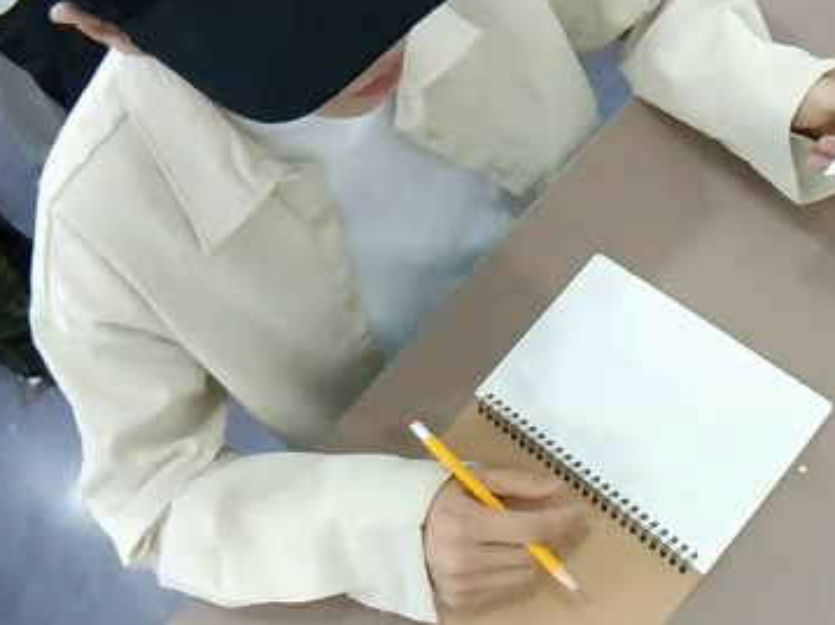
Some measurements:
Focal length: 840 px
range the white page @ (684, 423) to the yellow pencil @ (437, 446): 16.4 centimetres
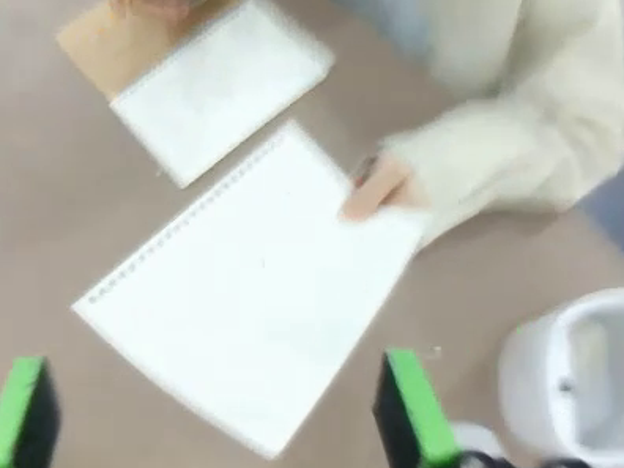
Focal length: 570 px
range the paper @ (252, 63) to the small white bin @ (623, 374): 48.7 centimetres
